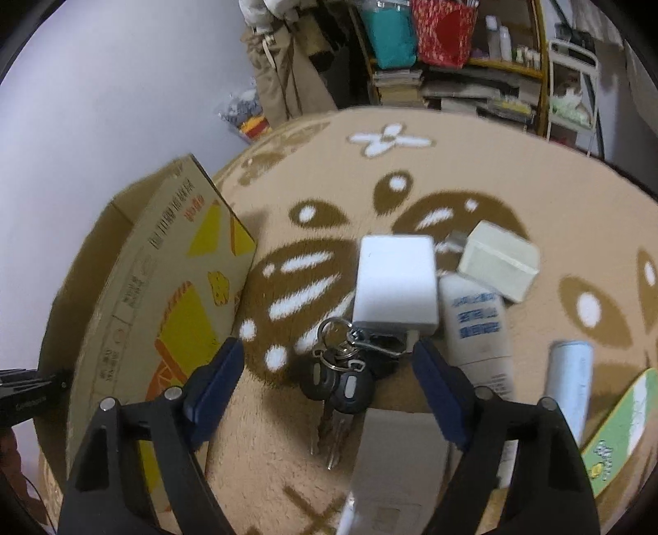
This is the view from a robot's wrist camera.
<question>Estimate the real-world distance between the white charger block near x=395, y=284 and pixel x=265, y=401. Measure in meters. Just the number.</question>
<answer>0.116</answer>
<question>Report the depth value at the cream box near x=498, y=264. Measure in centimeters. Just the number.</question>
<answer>12.2</answer>
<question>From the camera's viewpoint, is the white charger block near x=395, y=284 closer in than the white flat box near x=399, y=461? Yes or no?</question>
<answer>no</answer>
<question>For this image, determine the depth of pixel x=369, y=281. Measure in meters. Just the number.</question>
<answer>0.155</answer>
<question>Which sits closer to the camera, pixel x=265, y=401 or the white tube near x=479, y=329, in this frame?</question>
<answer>white tube near x=479, y=329</answer>
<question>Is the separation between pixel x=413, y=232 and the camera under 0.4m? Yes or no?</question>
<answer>yes</answer>
